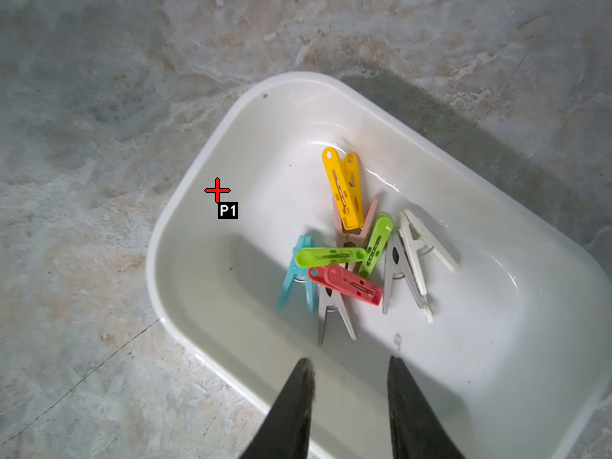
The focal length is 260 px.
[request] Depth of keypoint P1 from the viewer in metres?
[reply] 0.171 meters
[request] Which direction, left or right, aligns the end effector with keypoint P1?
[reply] left
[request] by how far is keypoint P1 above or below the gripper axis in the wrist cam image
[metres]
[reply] up: 0.032 meters
